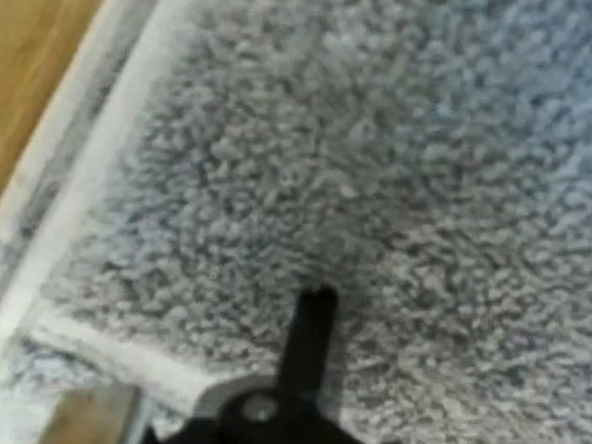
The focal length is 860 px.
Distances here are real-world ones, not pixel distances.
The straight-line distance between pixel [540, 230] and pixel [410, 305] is 28 mm.
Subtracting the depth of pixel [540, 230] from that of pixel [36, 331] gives 27 mm.
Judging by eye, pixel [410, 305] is 159 mm from the camera.
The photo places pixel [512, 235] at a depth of 150 mm.
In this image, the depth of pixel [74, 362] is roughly 176 mm.
